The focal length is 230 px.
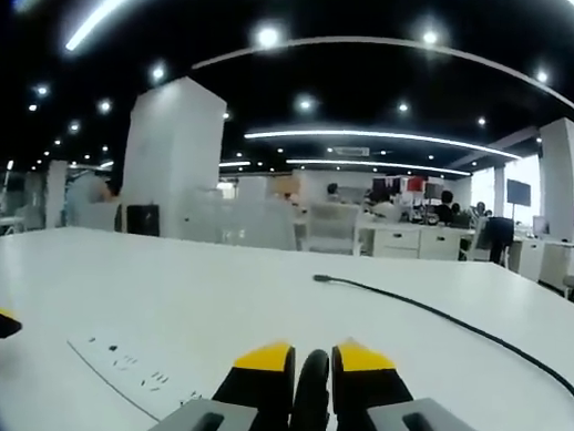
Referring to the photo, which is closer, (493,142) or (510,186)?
(510,186)

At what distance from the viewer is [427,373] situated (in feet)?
0.494

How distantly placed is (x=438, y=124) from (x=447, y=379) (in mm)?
5016

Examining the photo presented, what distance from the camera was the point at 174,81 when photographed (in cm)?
238.2

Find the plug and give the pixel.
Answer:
(309, 377)

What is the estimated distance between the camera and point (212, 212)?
3.077ft

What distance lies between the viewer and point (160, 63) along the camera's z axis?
2.346m

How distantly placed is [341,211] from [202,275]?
154.3 centimetres

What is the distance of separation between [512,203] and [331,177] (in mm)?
3874

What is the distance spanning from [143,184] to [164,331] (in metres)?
2.891

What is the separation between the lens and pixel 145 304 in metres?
0.286

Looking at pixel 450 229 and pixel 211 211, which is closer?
pixel 211 211

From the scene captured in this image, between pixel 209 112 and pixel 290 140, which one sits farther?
pixel 290 140

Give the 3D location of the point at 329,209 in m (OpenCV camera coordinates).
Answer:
(0.341, -0.045, 1.866)

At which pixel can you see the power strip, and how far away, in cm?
(136, 371), 14.3 cm

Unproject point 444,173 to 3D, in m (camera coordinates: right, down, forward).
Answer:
(3.814, -1.106, 4.742)

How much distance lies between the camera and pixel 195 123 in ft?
8.903

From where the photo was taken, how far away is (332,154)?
490.2 cm

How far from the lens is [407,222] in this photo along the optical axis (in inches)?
106.10

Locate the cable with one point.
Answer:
(472,329)
